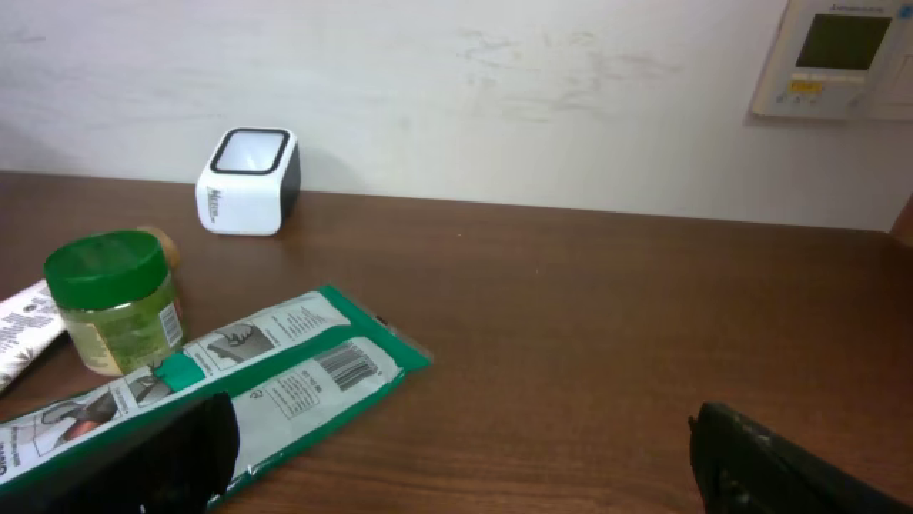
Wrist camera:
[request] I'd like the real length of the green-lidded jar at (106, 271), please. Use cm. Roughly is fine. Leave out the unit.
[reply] 10
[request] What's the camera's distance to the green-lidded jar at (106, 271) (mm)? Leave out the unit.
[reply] 286
